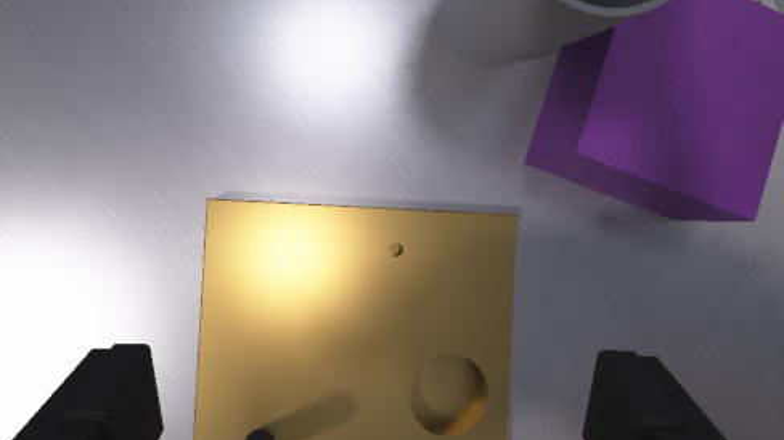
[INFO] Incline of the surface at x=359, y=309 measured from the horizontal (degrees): 0
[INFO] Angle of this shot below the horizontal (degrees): 79
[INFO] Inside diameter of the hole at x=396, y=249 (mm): 5
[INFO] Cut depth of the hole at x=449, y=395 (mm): 11
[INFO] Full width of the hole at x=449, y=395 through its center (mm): 28
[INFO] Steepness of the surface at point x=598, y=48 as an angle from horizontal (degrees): 90
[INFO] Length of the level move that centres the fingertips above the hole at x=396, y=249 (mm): 31
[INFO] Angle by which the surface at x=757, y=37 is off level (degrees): 0
